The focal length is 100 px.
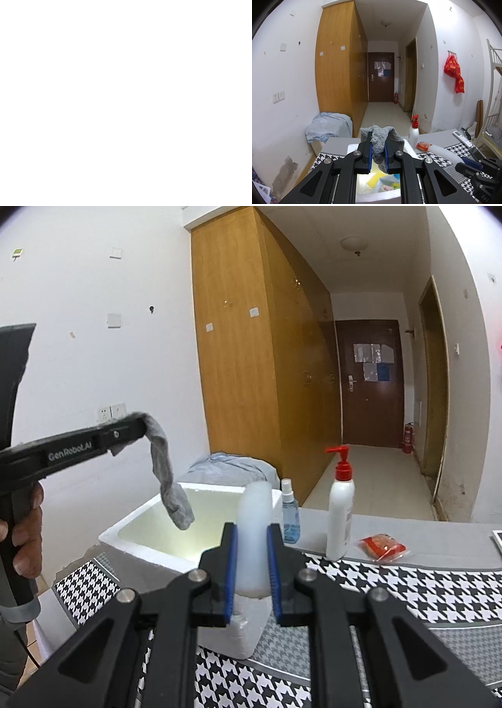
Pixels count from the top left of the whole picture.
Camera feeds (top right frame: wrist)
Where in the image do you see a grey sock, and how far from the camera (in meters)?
[381,136], 0.104 meters

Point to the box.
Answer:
(377, 196)

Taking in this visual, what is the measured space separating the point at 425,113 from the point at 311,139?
1.852 m

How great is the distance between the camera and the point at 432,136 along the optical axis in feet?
1.744

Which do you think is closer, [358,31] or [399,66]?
[358,31]

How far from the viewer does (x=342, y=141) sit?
51.5 centimetres

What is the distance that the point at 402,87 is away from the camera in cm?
305.7

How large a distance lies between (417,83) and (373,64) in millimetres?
2234

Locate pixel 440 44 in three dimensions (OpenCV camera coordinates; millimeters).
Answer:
(943, -962, 963)

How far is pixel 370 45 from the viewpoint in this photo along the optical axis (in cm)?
324.3

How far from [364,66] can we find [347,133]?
2200 mm

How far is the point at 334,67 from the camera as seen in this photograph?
1196 mm

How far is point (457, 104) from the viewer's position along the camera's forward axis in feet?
4.135

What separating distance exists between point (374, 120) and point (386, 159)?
239.0cm

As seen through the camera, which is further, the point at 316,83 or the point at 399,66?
the point at 399,66

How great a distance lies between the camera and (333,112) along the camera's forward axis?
142.6cm

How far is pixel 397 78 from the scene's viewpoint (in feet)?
12.108

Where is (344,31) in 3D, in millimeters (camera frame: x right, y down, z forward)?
(-483, -1135, 1004)

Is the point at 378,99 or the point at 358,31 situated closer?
the point at 358,31
